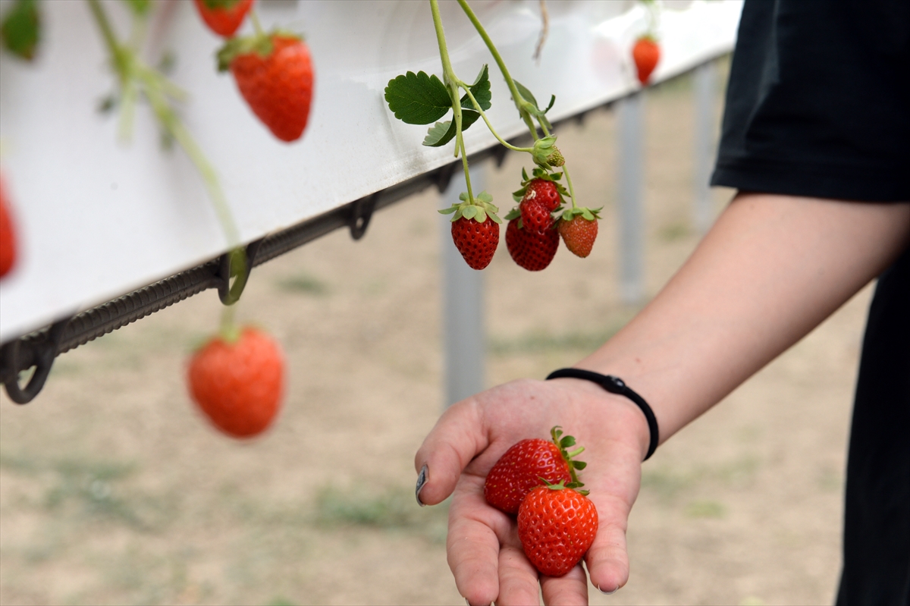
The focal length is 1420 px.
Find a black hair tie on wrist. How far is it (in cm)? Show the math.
Position in the image: (616, 390)
Opposite edges: (560, 368), (659, 431)
Apparent size = √((659 - 560)² + (431 - 368)²) = 117 px
True size ≈ 6.5 cm
Depth = focal length × true size / apparent size = 1420 × 6.5 / 117 = 78.9 cm
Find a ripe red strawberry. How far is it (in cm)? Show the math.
Position in the image: (238, 382)
Opposite edges: (236, 437), (243, 328)
Apparent size = √((243 - 236)² + (437 - 328)²) = 109 px
True size ≈ 3.6 cm
Depth = focal length × true size / apparent size = 1420 × 3.6 / 109 = 46.9 cm
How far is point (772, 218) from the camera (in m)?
0.832
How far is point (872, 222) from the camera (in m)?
0.824
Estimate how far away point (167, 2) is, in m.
0.488
